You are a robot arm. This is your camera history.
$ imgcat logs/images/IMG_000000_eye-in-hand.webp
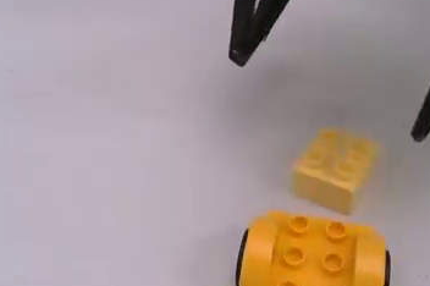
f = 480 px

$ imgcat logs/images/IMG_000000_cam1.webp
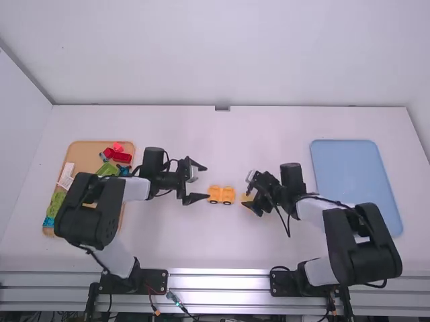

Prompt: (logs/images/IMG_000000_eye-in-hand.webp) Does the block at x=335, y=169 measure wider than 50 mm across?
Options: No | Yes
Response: No

